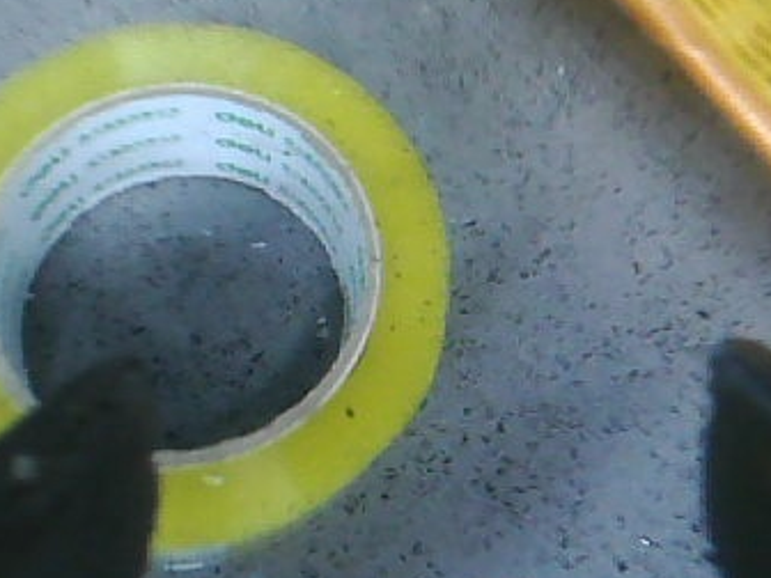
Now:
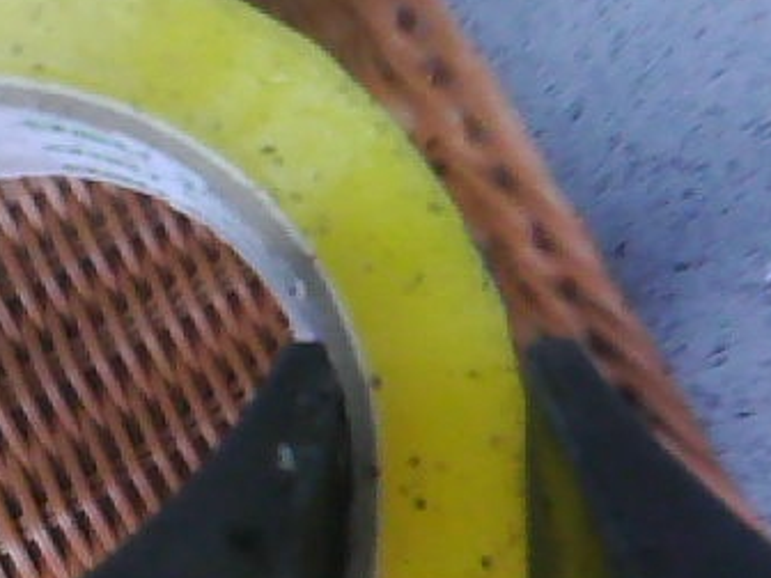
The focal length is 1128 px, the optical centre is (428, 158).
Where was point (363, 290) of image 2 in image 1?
moved
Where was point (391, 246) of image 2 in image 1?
moved
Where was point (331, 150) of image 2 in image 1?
moved
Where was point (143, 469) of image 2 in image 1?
out of view
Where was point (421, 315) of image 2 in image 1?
moved
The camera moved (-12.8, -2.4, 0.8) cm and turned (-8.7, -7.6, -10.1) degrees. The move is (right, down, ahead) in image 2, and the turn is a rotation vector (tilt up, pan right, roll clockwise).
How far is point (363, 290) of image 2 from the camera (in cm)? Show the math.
In image 1: it moved, so can't triangulate
Depth by eye ≈ 10.2 cm
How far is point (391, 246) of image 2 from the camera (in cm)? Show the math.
In image 1: it moved, so can't triangulate
Depth by eye ≈ 10.3 cm
